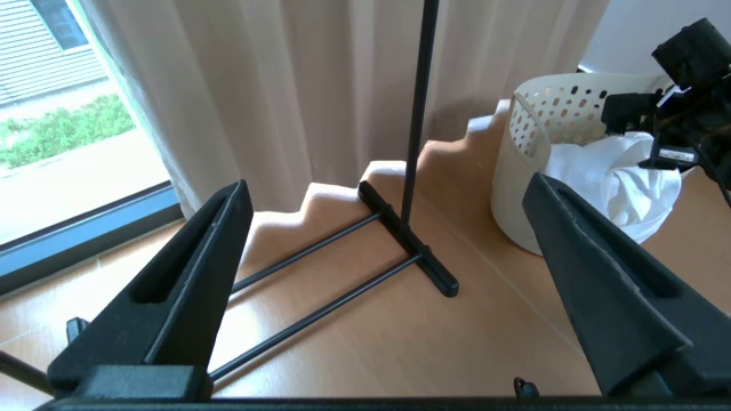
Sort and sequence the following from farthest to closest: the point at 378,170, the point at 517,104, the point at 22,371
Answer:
the point at 378,170
the point at 517,104
the point at 22,371

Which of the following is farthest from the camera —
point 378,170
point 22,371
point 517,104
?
point 378,170

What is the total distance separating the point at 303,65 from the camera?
74.8 cm

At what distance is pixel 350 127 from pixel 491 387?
629mm

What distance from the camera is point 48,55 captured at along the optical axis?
893mm

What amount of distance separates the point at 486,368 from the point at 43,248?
3.536 feet

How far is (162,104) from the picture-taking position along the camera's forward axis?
0.606m

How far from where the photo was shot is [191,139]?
0.682 metres

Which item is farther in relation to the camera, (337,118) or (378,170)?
(378,170)

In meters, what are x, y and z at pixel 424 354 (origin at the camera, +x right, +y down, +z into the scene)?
(0.136, 0.313, 0.780)

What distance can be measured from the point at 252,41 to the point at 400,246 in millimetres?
585

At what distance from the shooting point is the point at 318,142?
932 mm

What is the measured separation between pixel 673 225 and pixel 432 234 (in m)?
0.646

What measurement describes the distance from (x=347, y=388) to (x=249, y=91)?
0.600m

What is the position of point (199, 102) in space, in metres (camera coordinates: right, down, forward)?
(-0.280, -0.180, 0.657)

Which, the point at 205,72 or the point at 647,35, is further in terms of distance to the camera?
the point at 647,35

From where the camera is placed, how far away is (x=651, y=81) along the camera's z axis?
2.884ft

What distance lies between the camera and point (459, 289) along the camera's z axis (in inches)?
34.73

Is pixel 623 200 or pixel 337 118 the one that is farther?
pixel 337 118

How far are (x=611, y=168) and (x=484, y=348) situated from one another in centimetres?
43.0

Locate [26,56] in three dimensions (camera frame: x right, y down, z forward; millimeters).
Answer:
(-775, -346, 878)

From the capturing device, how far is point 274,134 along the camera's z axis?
2.550ft

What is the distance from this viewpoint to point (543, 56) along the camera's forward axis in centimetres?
123.0
